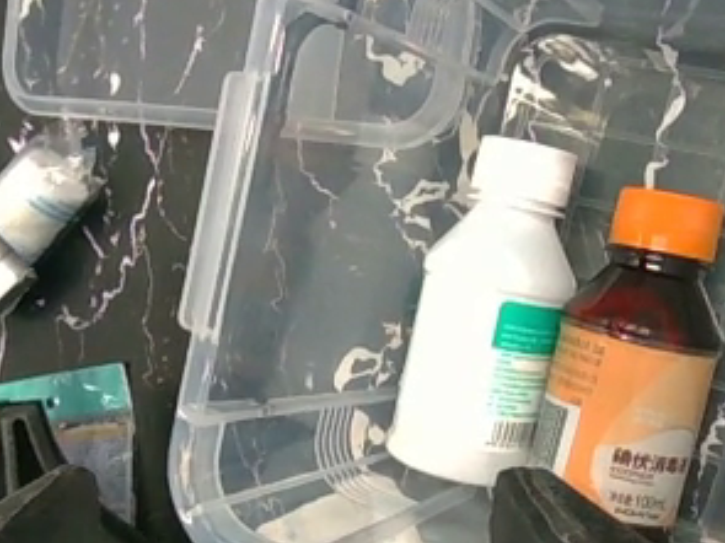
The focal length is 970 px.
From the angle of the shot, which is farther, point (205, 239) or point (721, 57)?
point (721, 57)

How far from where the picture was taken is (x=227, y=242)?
0.226 metres

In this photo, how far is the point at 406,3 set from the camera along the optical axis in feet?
0.850

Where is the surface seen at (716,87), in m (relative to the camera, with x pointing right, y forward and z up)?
(0.103, 0.289, 0.053)

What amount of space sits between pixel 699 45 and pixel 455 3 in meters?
0.074

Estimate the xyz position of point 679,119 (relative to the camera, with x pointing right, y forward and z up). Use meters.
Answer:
(0.094, 0.294, 0.045)

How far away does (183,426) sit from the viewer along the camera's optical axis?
22.8cm

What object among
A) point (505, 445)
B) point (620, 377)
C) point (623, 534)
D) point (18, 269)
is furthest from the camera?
point (18, 269)

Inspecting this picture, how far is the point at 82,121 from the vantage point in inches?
16.28

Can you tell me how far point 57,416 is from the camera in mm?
412

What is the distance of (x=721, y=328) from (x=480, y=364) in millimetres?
73

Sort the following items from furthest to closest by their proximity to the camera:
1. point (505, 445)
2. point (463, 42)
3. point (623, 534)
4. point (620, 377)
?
point (463, 42)
point (505, 445)
point (620, 377)
point (623, 534)

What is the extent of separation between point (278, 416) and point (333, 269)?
4.4 cm

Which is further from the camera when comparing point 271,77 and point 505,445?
point 505,445

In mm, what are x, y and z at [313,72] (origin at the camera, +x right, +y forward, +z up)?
(-12, 234, 46)

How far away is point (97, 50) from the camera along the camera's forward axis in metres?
0.412

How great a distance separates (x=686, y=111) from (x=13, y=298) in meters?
0.223

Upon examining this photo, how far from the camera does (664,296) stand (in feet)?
0.846

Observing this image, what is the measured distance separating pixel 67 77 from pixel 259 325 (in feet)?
0.748

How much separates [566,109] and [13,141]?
0.254 meters

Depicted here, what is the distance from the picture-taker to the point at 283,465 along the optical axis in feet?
0.845

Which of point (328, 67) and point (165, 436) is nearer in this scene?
point (328, 67)

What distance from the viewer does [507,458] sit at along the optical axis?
0.279 m
